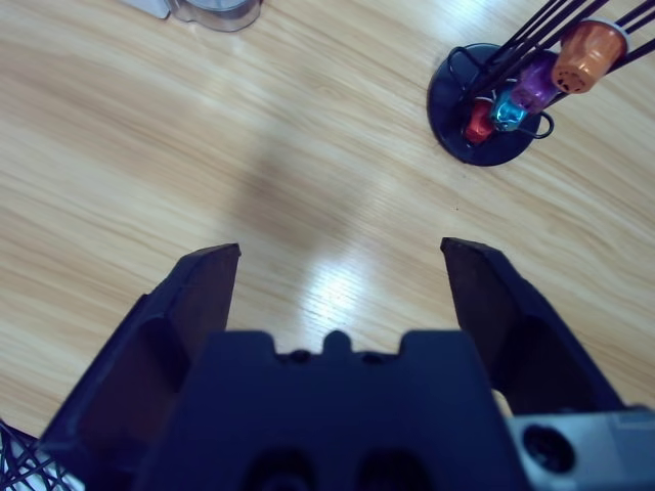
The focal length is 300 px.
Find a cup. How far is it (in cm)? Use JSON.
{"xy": [597, 41], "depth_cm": 15.0}
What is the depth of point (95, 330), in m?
0.259
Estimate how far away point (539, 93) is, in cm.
18.4
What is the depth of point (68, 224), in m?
0.251
